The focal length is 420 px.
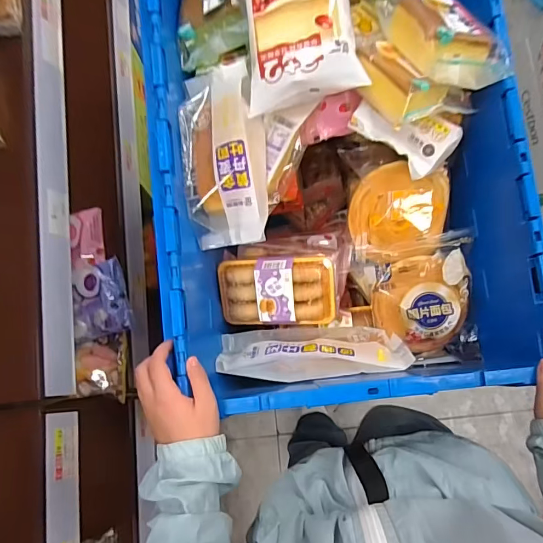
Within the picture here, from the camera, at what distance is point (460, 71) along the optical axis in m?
0.486

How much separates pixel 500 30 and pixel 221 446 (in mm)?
549

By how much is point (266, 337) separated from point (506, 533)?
382 mm

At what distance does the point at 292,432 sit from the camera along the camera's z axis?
1236 mm

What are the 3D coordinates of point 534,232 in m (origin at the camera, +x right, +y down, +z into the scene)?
(0.285, -0.040, 0.442)

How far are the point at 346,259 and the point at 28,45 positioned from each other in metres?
0.538

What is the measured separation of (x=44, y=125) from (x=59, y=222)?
0.138 m

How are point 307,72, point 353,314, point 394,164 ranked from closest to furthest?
1. point 307,72
2. point 394,164
3. point 353,314

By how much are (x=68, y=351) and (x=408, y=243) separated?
0.481 m

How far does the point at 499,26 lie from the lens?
50.4 centimetres

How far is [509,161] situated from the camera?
0.478 m

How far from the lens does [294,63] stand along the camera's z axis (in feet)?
1.611

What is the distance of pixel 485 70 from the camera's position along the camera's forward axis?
487mm

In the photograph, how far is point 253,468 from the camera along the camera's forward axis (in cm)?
122.0

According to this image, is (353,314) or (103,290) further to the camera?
(103,290)

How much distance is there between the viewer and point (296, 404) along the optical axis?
1.426 feet

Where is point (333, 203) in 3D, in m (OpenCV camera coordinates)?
(0.114, -0.112, 0.754)

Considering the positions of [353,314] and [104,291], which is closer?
[353,314]

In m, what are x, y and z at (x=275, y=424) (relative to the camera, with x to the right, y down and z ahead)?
(0.016, 0.480, 1.250)

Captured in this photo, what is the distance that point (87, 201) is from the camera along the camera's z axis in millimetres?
1128

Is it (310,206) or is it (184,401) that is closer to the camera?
(184,401)

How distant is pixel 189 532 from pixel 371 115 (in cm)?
48.7

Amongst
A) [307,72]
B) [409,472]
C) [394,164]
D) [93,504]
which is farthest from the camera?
[93,504]
